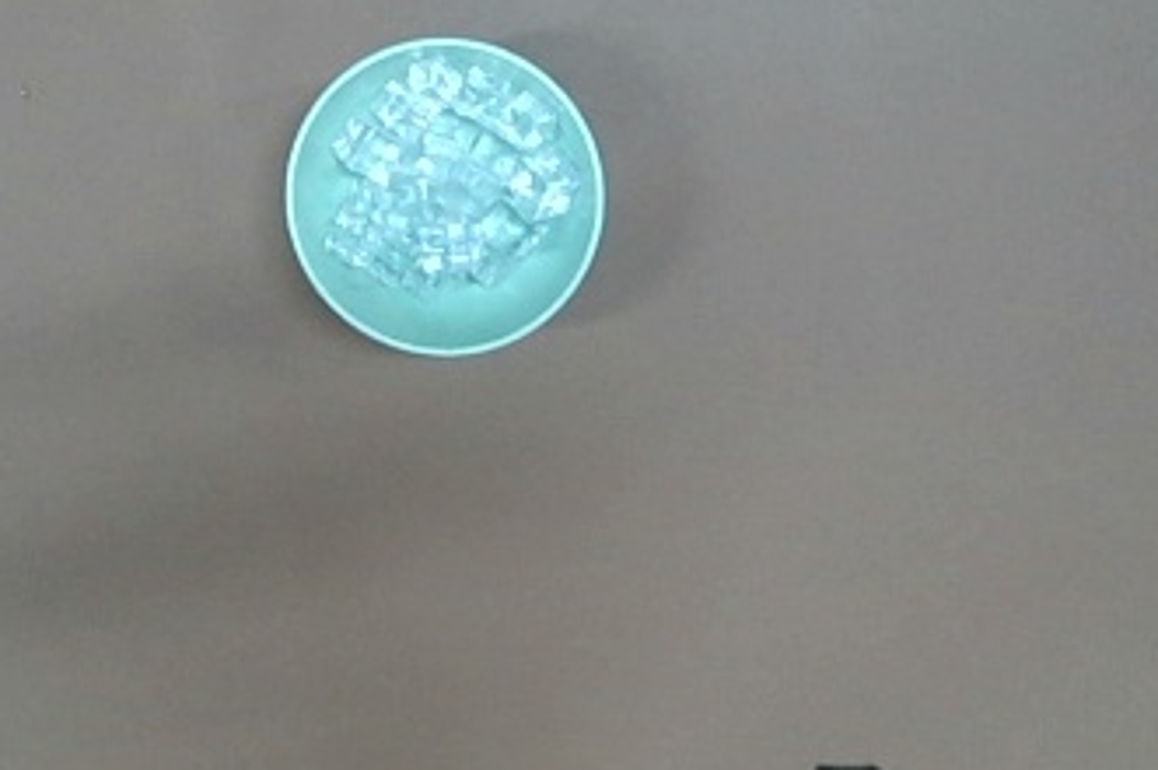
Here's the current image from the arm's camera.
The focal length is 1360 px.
<question>How about the ice, does it exceed 20 centimetres across?
(A) Yes
(B) No</question>
<answer>B</answer>
<question>How far into the scene is the ice, counting from the camera?
(A) 16 centimetres
(B) 59 centimetres
(C) 113 centimetres
(D) 31 centimetres</question>
<answer>B</answer>
